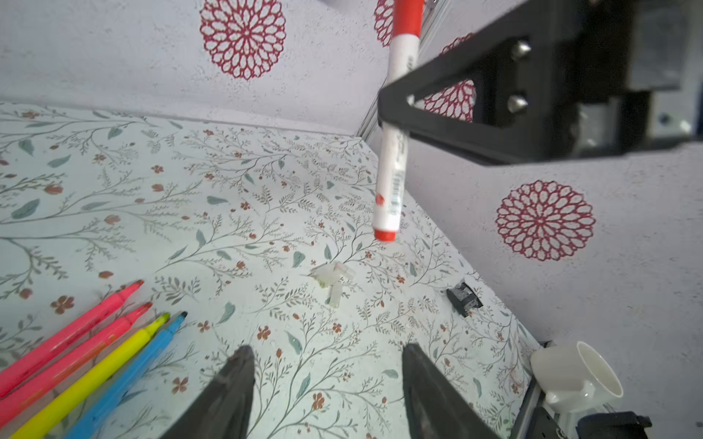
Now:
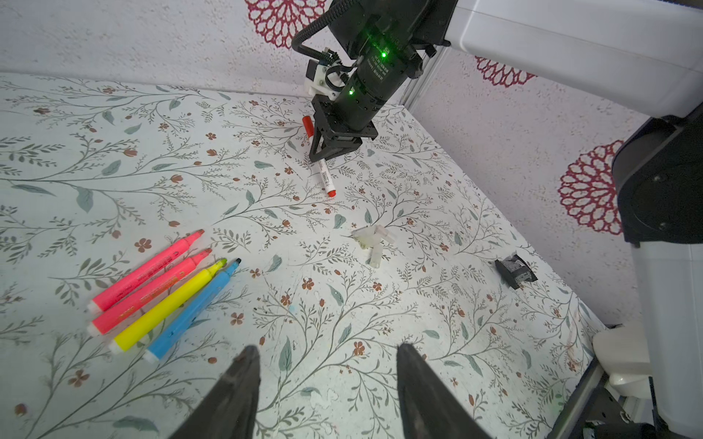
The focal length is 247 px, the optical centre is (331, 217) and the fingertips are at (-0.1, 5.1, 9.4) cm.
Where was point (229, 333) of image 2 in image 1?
[169, 404]
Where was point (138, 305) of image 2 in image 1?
[50, 385]
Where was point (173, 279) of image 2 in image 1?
[101, 345]
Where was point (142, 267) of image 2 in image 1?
[59, 333]
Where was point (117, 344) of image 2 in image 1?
out of view
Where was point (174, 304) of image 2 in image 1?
[99, 378]
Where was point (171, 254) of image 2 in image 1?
[100, 313]
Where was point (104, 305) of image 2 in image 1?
[3, 389]
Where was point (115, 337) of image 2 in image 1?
[16, 431]
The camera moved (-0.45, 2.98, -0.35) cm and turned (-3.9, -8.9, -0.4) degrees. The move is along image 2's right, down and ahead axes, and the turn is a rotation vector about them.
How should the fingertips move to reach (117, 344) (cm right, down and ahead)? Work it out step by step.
In image 1: out of view, so can't triangulate
Depth ≈ 21.8 cm
Right of the camera ≈ -18.9 cm
Down from the camera ≈ 10.6 cm
From the fingertips = (right, down, depth) - fingertips = (-18.9, 10.6, 21.8) - (-0.1, 5.1, 9.4) = (-18.8, 5.5, 12.4) cm
If I closed now, would that point be between the fingertips? no
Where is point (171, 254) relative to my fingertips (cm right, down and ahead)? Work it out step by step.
In image 1: (100, 313)
Lens distortion: small, but non-square pixels can throw off triangulation
Depth ≈ 28.1 cm
Right of the camera ≈ -18.1 cm
Down from the camera ≈ 4.0 cm
From the fingertips = (right, down, depth) - fingertips = (-18.1, 4.0, 28.1) - (-0.1, 5.1, 9.4) = (-18.0, -1.1, 18.7) cm
If I closed now, would that point be between the fingertips? no
